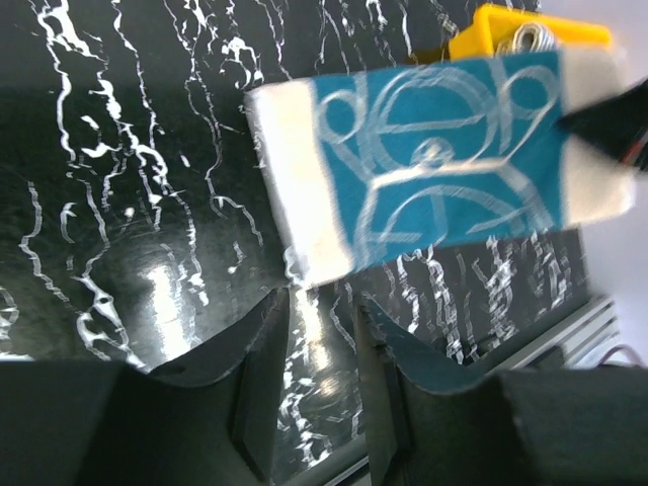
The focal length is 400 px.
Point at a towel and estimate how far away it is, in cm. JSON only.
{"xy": [390, 162], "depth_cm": 37.7}
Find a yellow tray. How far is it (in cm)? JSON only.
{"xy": [496, 24], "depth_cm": 48.6}
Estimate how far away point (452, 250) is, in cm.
49.1
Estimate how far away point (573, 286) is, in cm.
66.7
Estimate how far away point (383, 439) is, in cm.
6.5
